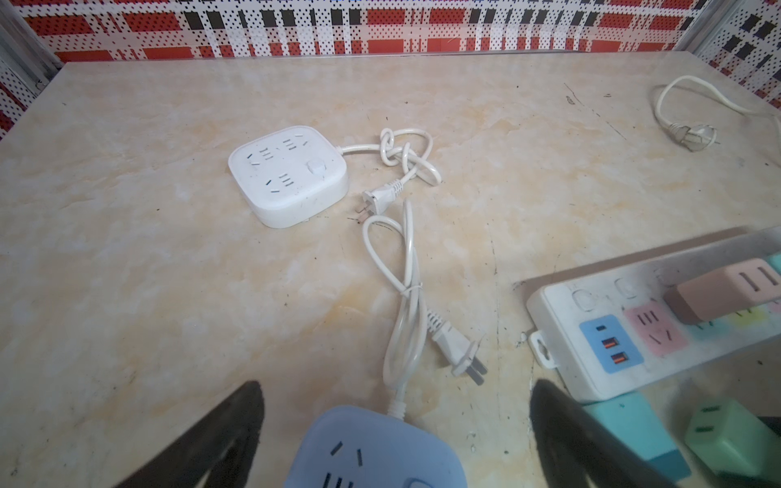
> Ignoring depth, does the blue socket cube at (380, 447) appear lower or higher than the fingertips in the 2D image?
lower
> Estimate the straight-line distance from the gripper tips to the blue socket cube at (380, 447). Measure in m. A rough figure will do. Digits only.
0.09
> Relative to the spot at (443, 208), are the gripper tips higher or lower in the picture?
lower
